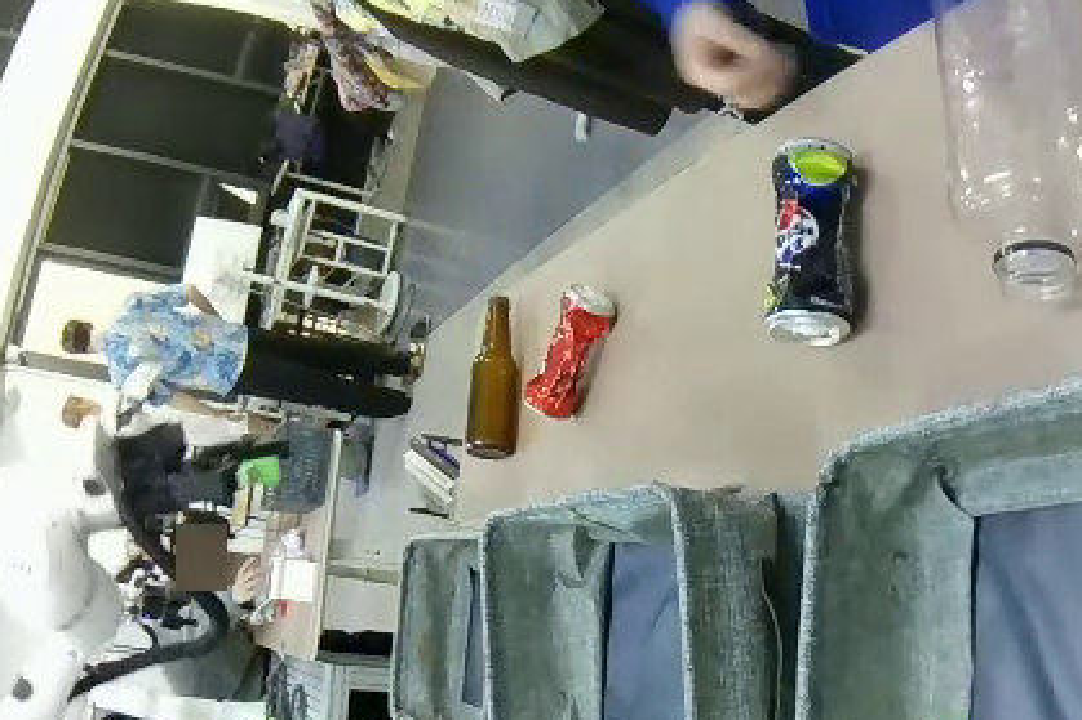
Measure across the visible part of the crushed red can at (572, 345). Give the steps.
Real size ≈ 12.7 cm
Edges: (545, 415), (594, 293)
Apparent size = √((594 − 545)² + (415 − 293)²) = 131 px
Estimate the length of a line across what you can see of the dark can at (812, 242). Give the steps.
Real size ≈ 4.5 cm
Edges: (775, 242), (845, 242)
Apparent size = 845 − 775 = 70 px
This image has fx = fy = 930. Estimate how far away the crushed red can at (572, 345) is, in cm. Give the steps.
Depth = focal length × real size ÷ apparent size = 930 × 12.7 ÷ 131 = 90.2 cm
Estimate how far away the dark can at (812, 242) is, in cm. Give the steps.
Depth = focal length × real size ÷ apparent size = 930 × 4.5 ÷ 70 = 59.8 cm
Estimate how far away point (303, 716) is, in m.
2.421
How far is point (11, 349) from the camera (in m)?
5.036
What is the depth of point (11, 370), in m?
4.998
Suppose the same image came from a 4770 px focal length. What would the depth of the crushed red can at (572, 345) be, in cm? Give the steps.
Depth = focal length × real size ÷ apparent size = 4770 × 12.7 ÷ 131 = 462.4 cm
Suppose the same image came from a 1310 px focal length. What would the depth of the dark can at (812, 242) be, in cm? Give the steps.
Depth = focal length × real size ÷ apparent size = 1310 × 4.5 ÷ 70 = 84.2 cm
